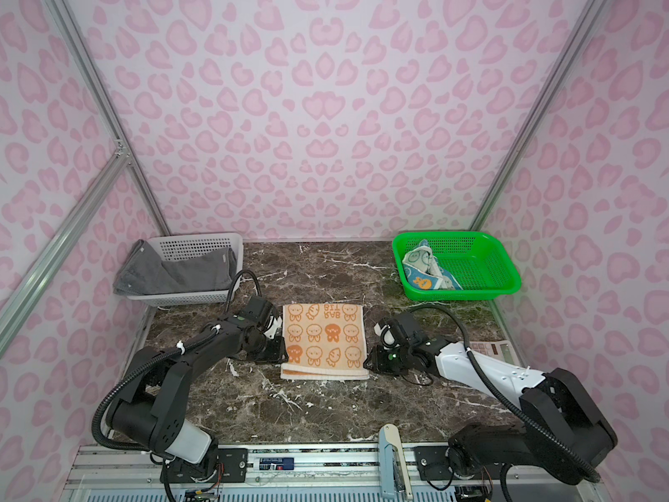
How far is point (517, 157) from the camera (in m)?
0.966
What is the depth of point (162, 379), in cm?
49.2
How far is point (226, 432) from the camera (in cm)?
80.1
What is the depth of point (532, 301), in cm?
95.0
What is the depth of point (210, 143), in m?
0.965
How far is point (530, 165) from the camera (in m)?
0.934
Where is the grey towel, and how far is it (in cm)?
(141, 272), 97.7 cm
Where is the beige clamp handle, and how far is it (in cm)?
(389, 437), 75.6 cm
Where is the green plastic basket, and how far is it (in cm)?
(484, 270), 112.3 cm
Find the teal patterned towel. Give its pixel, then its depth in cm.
(422, 271), 106.2 cm
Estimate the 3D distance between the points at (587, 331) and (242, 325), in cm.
83.4
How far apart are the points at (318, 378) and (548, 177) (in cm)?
85.4
